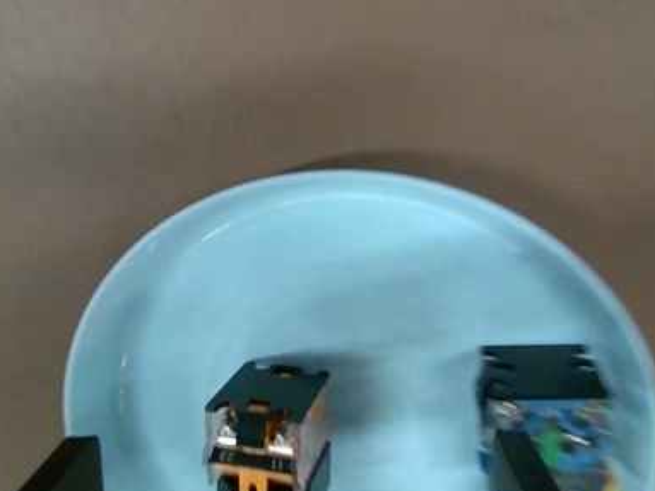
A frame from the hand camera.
to get to the light blue plate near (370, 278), which way does the gripper go and how far on each axis
Reply in plain English.
The fingertips need to go 0.7 inches to the right, 1.3 inches up and 1.8 inches forward.
